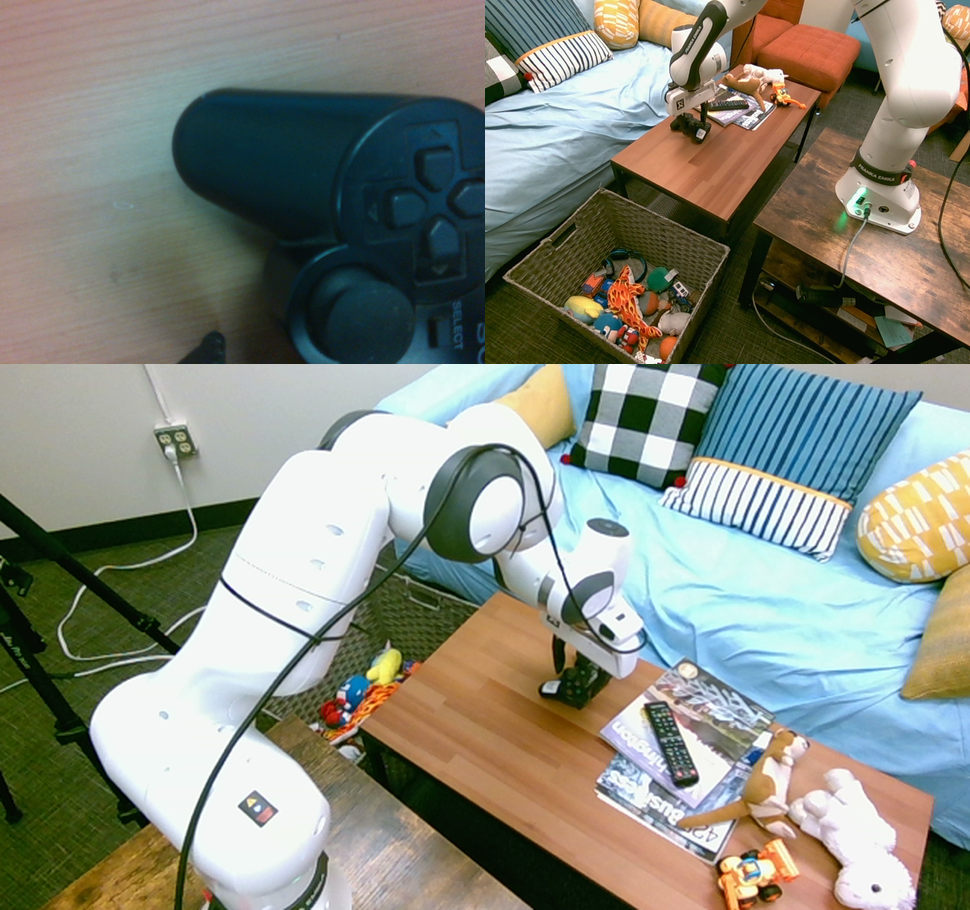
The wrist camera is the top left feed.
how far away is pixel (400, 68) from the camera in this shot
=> around 0.127 meters
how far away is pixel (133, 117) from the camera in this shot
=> around 0.121 meters
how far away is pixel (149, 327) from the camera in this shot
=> around 0.130 meters
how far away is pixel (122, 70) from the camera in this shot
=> around 0.119 meters
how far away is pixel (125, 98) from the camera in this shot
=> around 0.120 meters
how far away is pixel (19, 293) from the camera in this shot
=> around 0.125 meters
